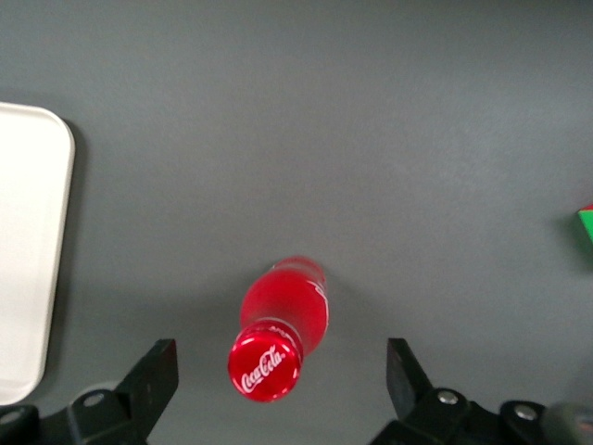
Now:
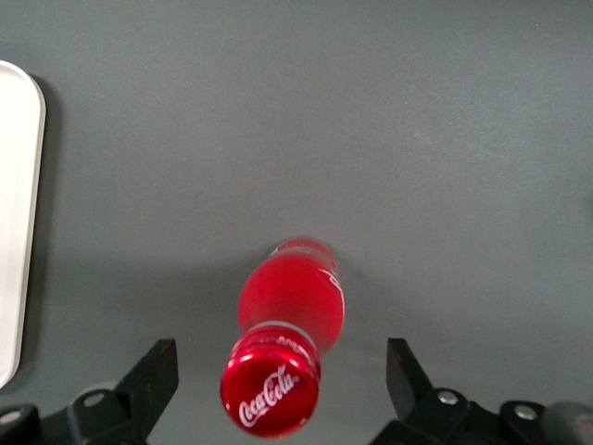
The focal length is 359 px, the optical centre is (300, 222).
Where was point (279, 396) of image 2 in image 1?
[271, 368]
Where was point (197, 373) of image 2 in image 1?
[204, 379]
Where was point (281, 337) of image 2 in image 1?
[272, 327]
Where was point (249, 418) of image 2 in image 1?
[249, 386]
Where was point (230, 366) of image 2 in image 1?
[234, 349]
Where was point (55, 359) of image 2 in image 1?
[76, 368]
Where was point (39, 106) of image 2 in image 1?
[69, 145]
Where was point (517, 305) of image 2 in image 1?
[489, 314]
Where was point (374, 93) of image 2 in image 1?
[357, 130]
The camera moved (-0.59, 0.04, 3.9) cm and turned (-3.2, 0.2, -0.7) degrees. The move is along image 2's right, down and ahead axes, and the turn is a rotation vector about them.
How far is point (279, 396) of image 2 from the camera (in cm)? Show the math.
In image 1: (271, 368)
Lens distortion: small
Corrected for the turn = (271, 368) rotated by (3.2, -0.2, 0.7) degrees = (269, 345)
Shift in y = 345 - 396 = -51 px
Pixels from centre = 345 - 222 = 123 px
Depth = (focal length * move down - pixels from centre * move ahead) / shift = (359 * 0.04 - 123 * 3.9) / (-51) = (14.36 - 479.7) / (-51) = -465.34 / (-51) = 9.1 cm
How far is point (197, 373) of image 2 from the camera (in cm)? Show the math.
In image 1: (204, 379)
Lens distortion: small
Corrected for the turn = (204, 379) rotated by (3.2, -0.2, 0.7) degrees = (203, 355)
Shift in y = 355 - 373 = -18 px
Pixels from centre = 355 - 222 = 133 px
Depth = (focal length * move down - pixels from centre * move ahead) / shift = (359 * 0.04 - 133 * 3.9) / (-18) = (14.36 - 518.7) / (-18) = -504.34 / (-18) = 28.0 cm
